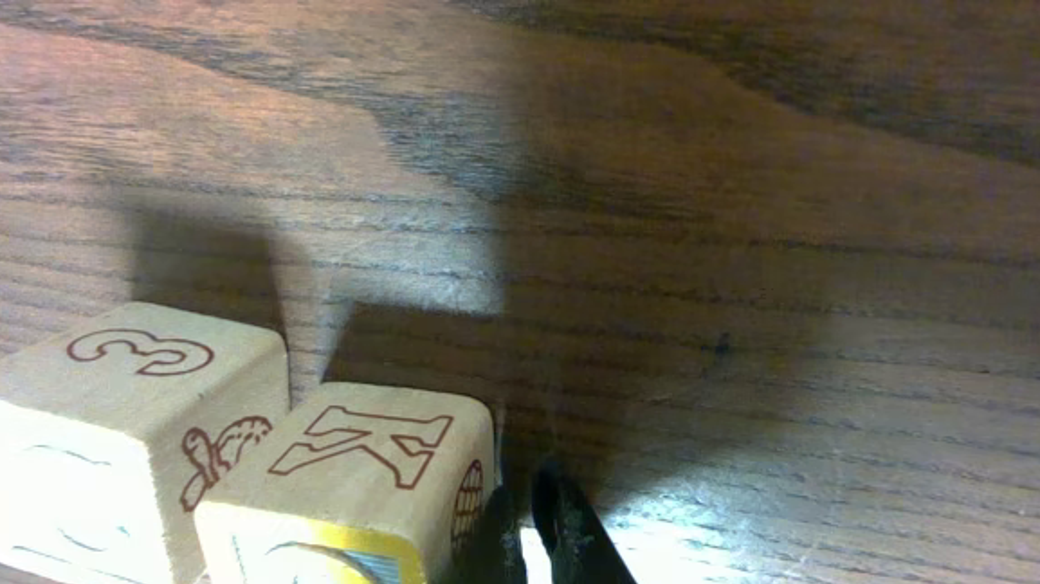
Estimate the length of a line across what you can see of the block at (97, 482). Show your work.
Actual size ≈ 4.2 cm
Opposite edges: (73, 582), (143, 302)
Size in pixels = √((143 - 73)² + (582 - 302)²) = 289 px
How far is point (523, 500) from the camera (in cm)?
9.7
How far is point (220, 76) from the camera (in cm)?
8.0
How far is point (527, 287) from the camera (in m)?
0.082
